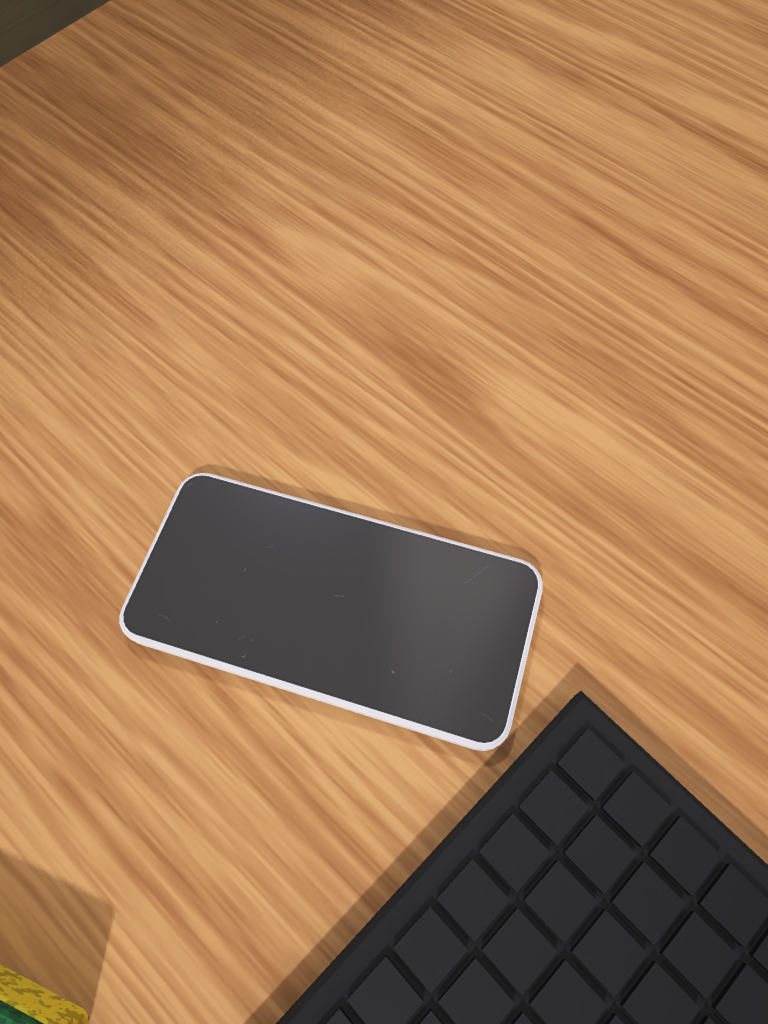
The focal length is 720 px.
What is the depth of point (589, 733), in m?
0.242
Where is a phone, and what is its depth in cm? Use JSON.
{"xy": [338, 609], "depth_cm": 27.0}
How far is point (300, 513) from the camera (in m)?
0.286
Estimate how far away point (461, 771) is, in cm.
25.3
